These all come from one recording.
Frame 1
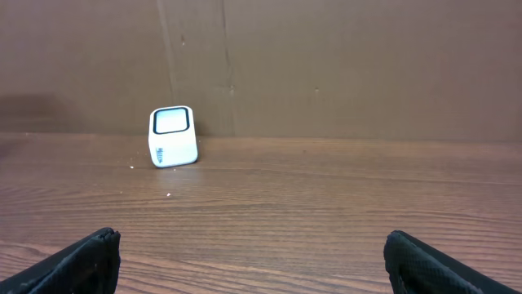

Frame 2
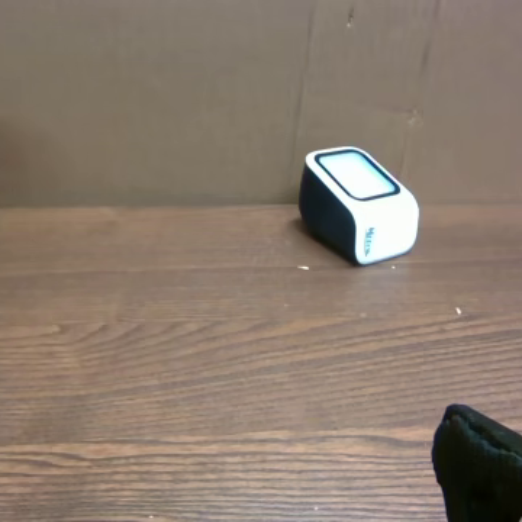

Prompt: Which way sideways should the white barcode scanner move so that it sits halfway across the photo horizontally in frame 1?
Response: Right

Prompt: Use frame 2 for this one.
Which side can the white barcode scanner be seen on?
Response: Right

